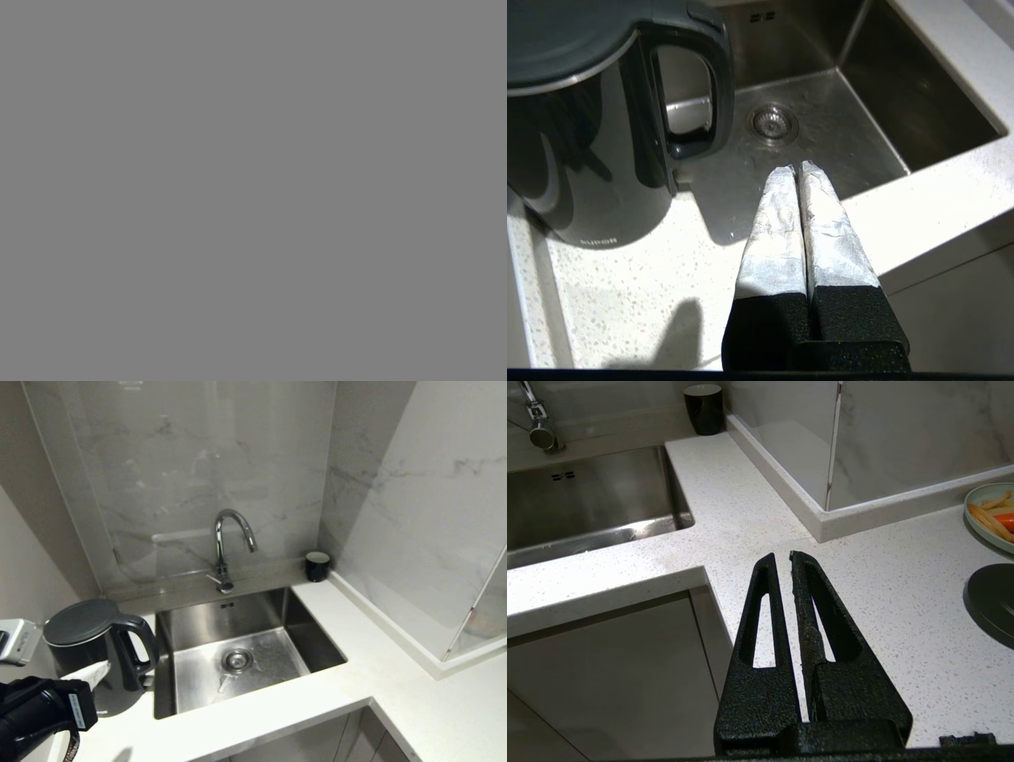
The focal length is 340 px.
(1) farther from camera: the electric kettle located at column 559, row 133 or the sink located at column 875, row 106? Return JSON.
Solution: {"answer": "sink"}
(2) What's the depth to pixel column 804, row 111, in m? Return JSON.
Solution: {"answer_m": 0.771}
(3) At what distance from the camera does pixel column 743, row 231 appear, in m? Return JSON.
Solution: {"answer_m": 0.618}
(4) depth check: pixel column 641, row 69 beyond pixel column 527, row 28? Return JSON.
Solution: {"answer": true}
